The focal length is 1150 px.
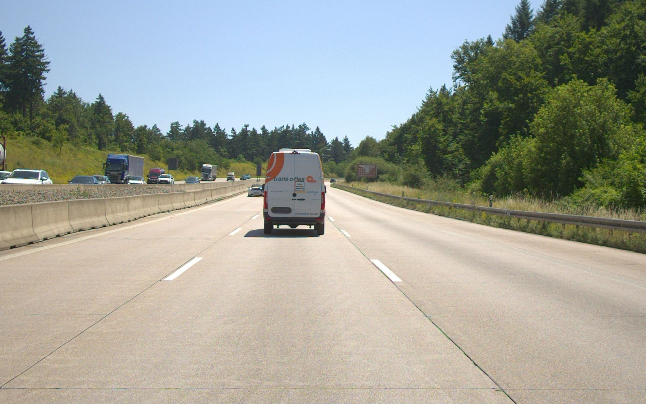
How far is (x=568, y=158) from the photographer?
63.6 meters

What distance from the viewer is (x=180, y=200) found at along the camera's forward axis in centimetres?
6592

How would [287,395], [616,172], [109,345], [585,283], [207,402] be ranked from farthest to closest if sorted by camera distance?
[616,172] → [585,283] → [109,345] → [287,395] → [207,402]

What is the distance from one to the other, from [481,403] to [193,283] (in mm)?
10178

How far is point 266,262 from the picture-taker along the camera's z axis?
2285cm

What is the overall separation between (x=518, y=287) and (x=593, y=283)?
1490 mm

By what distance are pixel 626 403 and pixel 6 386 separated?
15.0 feet

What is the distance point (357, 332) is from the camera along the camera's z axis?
12.1 meters

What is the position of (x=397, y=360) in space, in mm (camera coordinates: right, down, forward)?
(676, 1426, 10168)

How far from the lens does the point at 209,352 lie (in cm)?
1050

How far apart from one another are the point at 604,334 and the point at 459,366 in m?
2.84

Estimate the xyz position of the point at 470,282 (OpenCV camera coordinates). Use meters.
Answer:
(2.40, 1.35, 18.55)

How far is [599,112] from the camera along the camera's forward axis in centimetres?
6246

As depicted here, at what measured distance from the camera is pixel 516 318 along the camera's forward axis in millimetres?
13672

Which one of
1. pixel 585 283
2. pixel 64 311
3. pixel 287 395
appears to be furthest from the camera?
pixel 585 283

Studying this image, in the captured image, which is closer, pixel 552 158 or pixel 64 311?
pixel 64 311

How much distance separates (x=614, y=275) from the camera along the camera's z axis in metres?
20.2

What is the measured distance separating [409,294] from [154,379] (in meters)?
7.76

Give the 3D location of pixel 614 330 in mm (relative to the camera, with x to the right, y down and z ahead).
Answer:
(3190, 1430, 12528)

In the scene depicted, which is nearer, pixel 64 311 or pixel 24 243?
pixel 64 311

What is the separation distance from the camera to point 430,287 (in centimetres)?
1775

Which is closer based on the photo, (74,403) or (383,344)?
(74,403)

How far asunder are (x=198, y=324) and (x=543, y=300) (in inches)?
210
